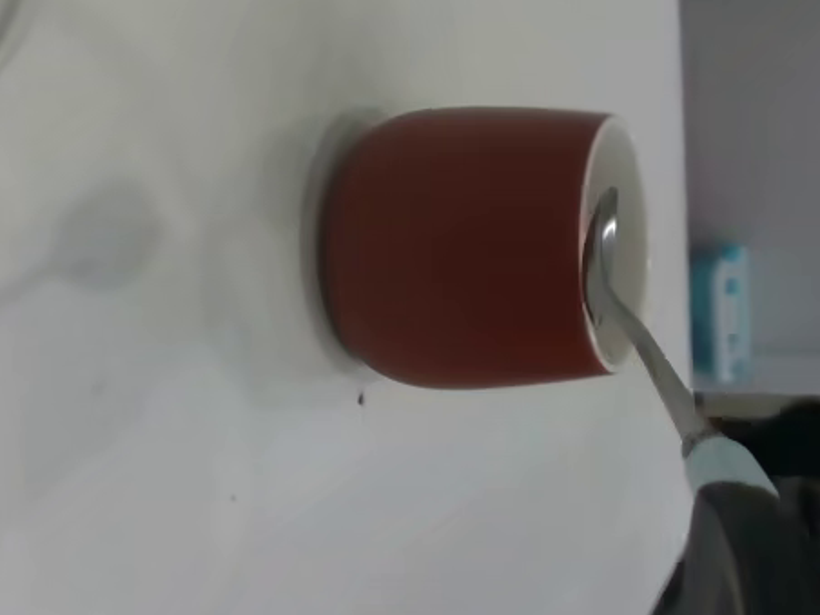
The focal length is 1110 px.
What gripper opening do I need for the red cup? 11.2 centimetres.
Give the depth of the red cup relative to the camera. 32.4 centimetres.
